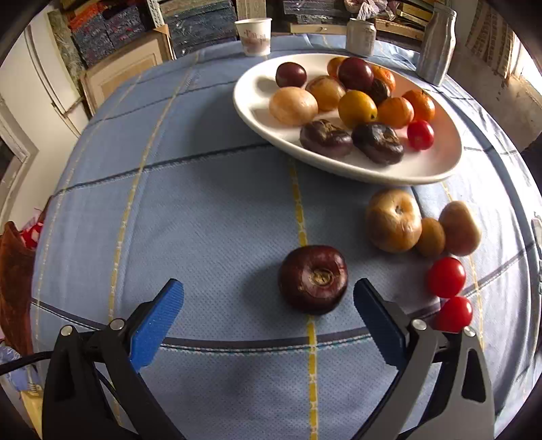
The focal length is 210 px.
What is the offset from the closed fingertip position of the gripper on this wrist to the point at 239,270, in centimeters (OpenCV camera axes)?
(-1.9, -0.4, 0.5)

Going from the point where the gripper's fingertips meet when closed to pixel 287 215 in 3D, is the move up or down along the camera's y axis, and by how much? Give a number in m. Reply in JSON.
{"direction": "up", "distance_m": 0.041}

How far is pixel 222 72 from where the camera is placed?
0.944 ft

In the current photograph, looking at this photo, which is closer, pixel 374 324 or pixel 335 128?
pixel 374 324

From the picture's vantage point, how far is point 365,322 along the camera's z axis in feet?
0.295

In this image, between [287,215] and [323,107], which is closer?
[287,215]

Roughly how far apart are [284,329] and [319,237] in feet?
0.218

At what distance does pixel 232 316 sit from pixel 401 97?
237mm

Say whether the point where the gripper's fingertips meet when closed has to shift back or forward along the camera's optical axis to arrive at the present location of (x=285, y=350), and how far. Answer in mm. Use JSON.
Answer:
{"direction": "back", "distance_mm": 21}

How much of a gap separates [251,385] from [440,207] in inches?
8.12

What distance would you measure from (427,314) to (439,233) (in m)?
0.059

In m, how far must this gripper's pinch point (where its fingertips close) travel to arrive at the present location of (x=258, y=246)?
0.023

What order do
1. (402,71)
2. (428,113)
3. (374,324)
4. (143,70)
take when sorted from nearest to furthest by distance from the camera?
(374,324)
(428,113)
(402,71)
(143,70)

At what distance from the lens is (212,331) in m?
0.118

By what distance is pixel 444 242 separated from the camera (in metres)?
0.105

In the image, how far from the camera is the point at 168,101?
0.258 m

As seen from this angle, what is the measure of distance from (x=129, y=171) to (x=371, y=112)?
0.254m

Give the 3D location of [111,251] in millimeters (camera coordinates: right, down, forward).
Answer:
(-141, 26, 149)

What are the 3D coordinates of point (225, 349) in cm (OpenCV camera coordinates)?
(-2.7, 8.0, 11.2)

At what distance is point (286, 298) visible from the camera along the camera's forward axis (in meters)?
0.113

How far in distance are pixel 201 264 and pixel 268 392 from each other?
0.099 meters

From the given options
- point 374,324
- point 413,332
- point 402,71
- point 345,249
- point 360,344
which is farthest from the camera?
point 402,71

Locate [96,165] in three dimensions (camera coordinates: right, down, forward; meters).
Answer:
(-0.235, -0.080, 0.205)

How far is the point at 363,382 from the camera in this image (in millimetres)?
93

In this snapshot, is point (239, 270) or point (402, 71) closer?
point (239, 270)

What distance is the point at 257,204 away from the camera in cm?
15.6

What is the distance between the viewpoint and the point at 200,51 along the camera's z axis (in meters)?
0.361
